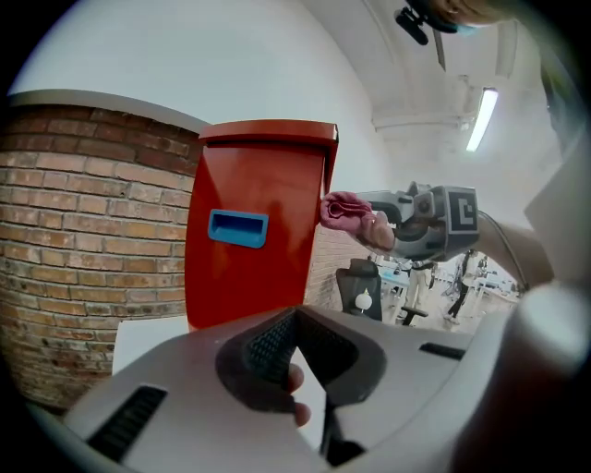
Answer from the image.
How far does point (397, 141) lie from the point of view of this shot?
70.0 inches.
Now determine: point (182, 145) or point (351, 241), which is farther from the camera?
Point (351, 241).
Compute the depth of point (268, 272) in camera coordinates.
5.9 inches.
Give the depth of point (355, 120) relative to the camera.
39.3 inches.
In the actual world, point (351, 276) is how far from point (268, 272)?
49.6 inches.
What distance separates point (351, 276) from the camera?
48.2 inches.
